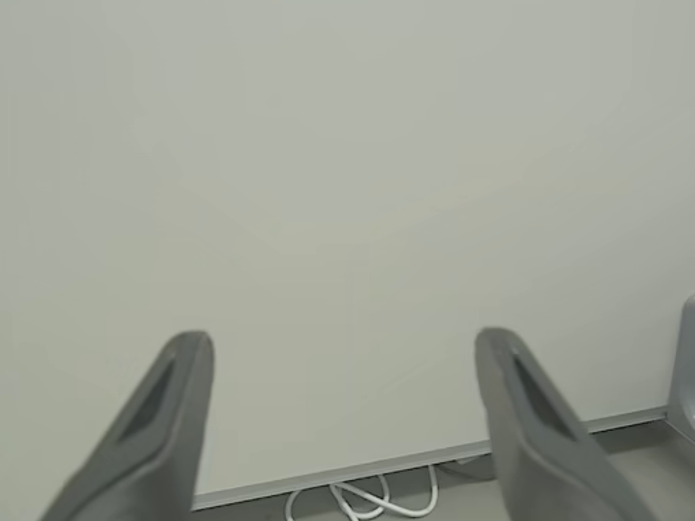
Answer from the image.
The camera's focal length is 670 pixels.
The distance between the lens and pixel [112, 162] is 62.5 centimeters.
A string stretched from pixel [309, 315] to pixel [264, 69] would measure 25.4 centimeters.
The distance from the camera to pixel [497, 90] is 67.5 centimeters.
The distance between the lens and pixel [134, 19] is 58.9 centimeters.
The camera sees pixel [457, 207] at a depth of 70.9 centimeters.
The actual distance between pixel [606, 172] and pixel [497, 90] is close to 16.4 centimeters.
